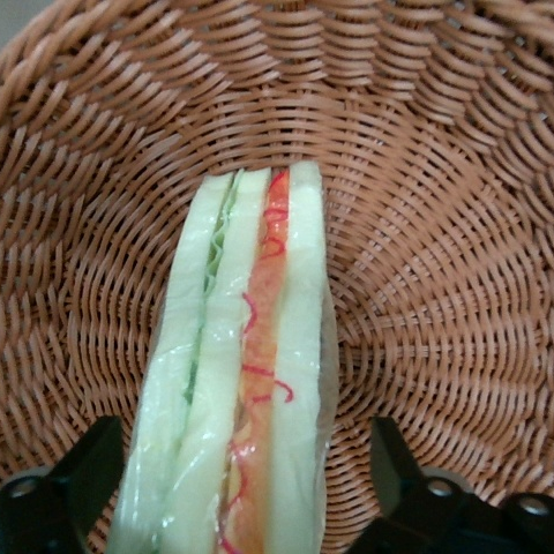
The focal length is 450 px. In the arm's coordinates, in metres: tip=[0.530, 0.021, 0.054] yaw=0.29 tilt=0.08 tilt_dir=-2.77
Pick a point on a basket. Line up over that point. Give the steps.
Basket: at (473, 129)
Going straight down, the gripper lands at: (250, 426)
Offset right in the picture: about 0.083 m
Offset up in the picture: about 0.108 m
Picture right, in the arm's axes = (cos(yaw), sin(yaw)) = (cos(0.29), sin(0.29)) = (0.958, 0.286)
Picture up, in the arm's axes = (-sin(yaw), cos(yaw)) = (-0.286, 0.958)
Move = offset right * picture right + offset up * picture up = 0.083 * (0.958, 0.286) + 0.108 * (-0.286, 0.958) = (0.049, 0.127) m
Target = tip + move = (0.530, 0.021) + (0.049, 0.127) = (0.579, 0.148) m
Length of the move = sqrt(0.049^2 + 0.127^2) = 0.136 m
Lined up already (within 0.02 m)? 0.136 >= 0.02, so no
